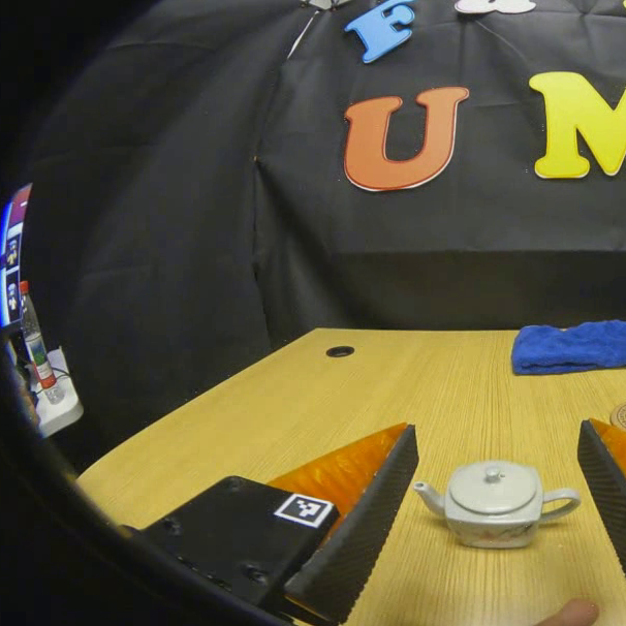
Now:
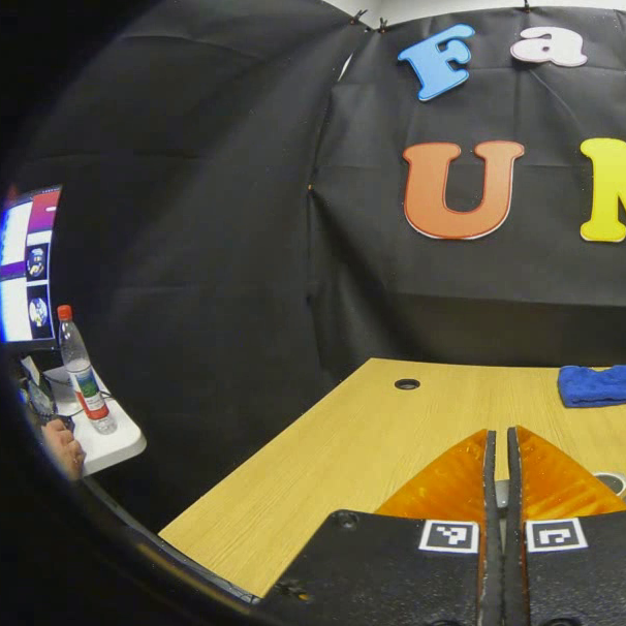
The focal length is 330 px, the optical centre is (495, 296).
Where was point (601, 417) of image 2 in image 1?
[558, 387]
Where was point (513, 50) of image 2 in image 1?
[458, 5]
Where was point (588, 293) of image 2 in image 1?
[548, 239]
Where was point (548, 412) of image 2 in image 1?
[490, 380]
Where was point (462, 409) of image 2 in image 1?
[390, 376]
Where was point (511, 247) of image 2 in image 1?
[458, 192]
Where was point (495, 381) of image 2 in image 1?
[440, 346]
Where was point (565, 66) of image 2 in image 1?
[512, 13]
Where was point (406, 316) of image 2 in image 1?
[351, 279]
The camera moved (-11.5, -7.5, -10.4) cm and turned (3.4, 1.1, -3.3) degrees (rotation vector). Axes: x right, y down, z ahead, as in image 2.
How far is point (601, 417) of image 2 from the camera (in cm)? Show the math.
Same point in image 1: (558, 387)
Lens distortion: too large to triangulate
Estimated depth ≈ 51.2 cm
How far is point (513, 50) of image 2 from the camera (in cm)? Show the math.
Same point in image 1: (458, 5)
Lens distortion: too large to triangulate
Estimated depth ≈ 72.2 cm
